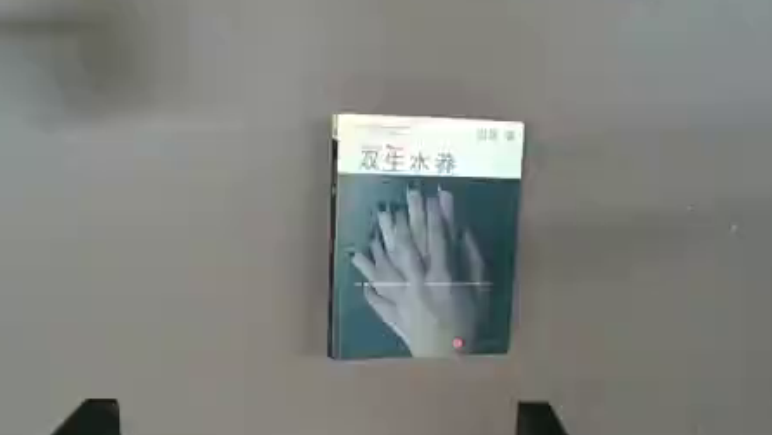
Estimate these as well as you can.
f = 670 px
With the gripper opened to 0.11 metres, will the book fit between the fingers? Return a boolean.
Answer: False
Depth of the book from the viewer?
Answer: Roughly 0.581 metres.
